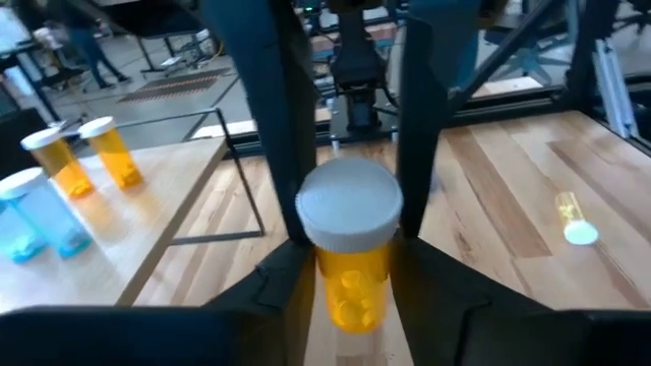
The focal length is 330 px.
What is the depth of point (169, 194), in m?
0.283
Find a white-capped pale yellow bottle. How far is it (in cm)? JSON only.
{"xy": [349, 198], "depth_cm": 8.1}
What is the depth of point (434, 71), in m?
0.087
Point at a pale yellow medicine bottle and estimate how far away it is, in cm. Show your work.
Pixel: (98, 131)
Opposite edges: (93, 119), (126, 187)
Size in the image = √((126 − 93)² + (187 − 119)²) = 76 px
Actual size ≈ 6.5 cm
Distance = focal length × actual size ÷ size in the image = 330 × 6.5 ÷ 76 = 28.2 cm
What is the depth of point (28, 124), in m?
2.664
